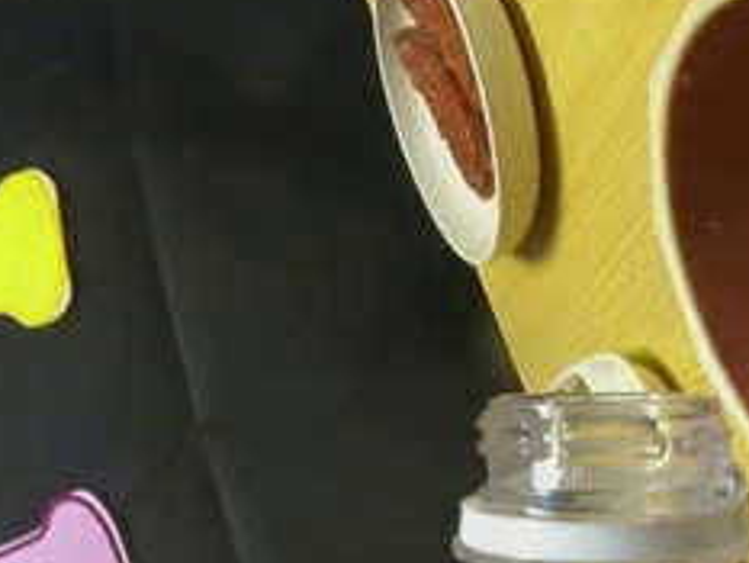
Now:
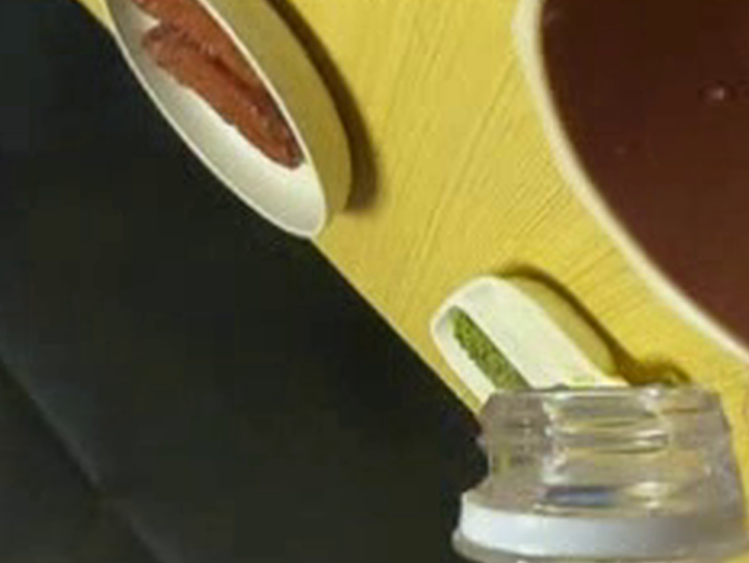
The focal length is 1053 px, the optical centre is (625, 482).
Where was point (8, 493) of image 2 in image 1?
[113, 398]
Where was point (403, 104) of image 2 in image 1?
[598, 170]
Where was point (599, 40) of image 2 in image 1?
[718, 119]
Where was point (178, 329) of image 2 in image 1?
[333, 310]
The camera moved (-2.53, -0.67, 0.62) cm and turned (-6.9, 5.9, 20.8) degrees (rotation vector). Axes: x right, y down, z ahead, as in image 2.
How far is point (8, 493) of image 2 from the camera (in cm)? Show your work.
In image 1: (113, 398)
Lens distortion: too large to triangulate
Estimated depth ≈ 67.1 cm
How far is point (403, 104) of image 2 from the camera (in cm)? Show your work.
In image 1: (598, 170)
Lens distortion: too large to triangulate
Estimated depth ≈ 41.4 cm
